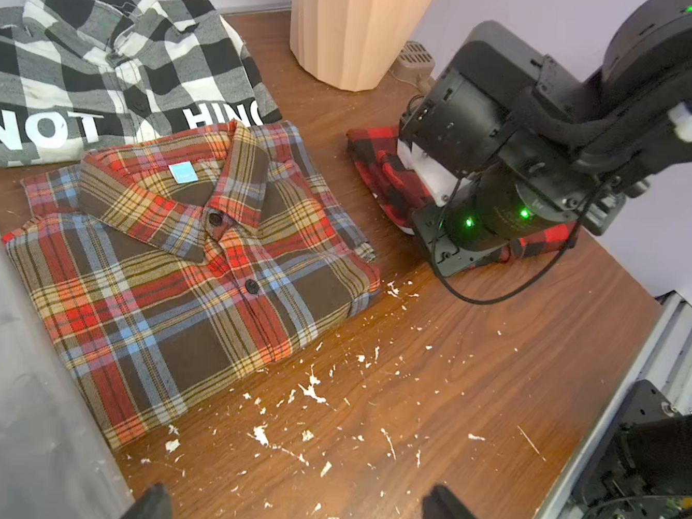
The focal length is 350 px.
Prompt: Find the distance between point x=593, y=471 and the camera. Report lengths in millimeters. Leave out the unit.
Response: 363

Prompt: Distance of point x=509, y=505 from the lens in millimeters? Leave out the unit.
Response: 317

Prompt: Is point x=200, y=199 set back farther from the camera than point x=380, y=65? Reply YES or NO.
Response: NO

Prompt: Could you figure out which of point x=198, y=97 and point x=170, y=293 is farther away?
Response: point x=198, y=97

